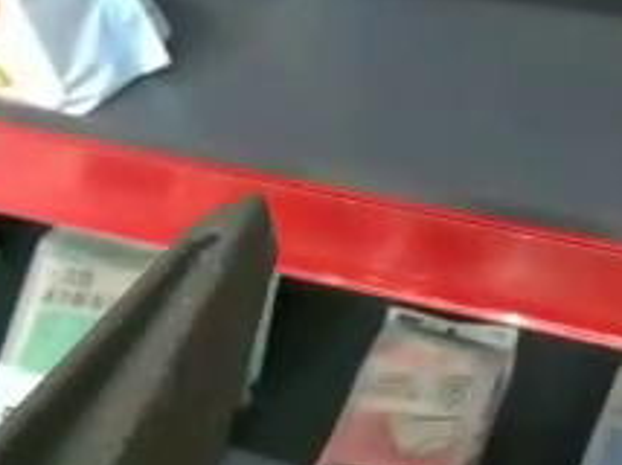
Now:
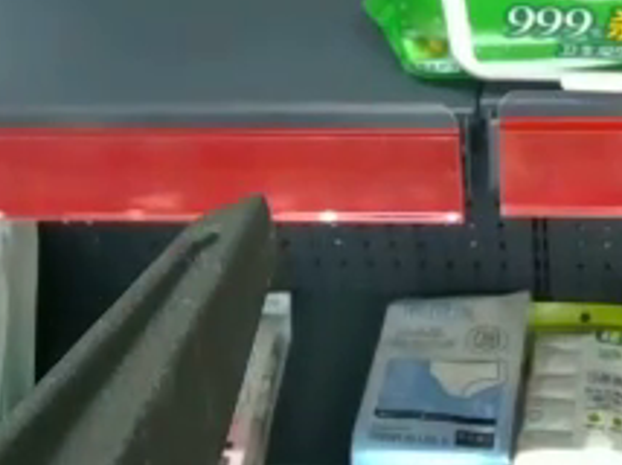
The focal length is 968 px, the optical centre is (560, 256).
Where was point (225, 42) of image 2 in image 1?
[545, 117]
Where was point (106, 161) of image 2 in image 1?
[403, 238]
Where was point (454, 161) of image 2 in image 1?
out of view
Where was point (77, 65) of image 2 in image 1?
[388, 119]
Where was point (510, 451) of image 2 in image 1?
out of view
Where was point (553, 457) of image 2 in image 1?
out of view
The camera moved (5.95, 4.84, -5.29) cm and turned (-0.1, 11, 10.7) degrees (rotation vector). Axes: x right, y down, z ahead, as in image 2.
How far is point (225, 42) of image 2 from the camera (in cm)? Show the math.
In image 1: (545, 117)
Lens distortion: small
Without the rotation = (545, 117) rotated by (0.1, -11, -10.7) degrees = (331, 135)
Shift in x = 331 − 225 = 106 px
Pixels from centre = 331 − 560 = -229 px
Depth = (focal length × move right − pixels from centre × move ahead) ÷ shift = (968 × 5.95 − (-229) × (-5.29)) ÷ 106 = (5759.6 − 1211.41) ÷ 106 = 4548.19 ÷ 106 = 42.9 cm
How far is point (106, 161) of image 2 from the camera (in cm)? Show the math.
In image 1: (403, 238)
Lens distortion: small
Without the rotation = (403, 238) rotated by (0.1, -11, -10.7) degrees = (204, 284)
Shift in y = 284 − 161 = 123 px
Pixels from centre = 284 − 256 = 28 px
Depth = (focal length × move down − pixels from centre × move ahead) ÷ shift = (968 × 4.84 − 28 × (-5.29)) ÷ 123 = (4685.12 − (-148.12)) ÷ 123 = 4833.24 ÷ 123 = 39.3 cm
